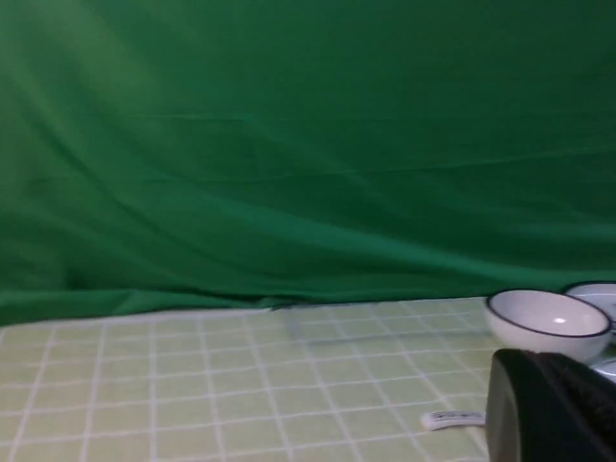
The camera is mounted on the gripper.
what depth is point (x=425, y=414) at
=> 0.462m.
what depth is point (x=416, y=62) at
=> 0.640m.
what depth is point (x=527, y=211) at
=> 0.722m.
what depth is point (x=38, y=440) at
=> 0.423m.
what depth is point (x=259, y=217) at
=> 0.646m.
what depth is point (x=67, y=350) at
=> 0.552m.
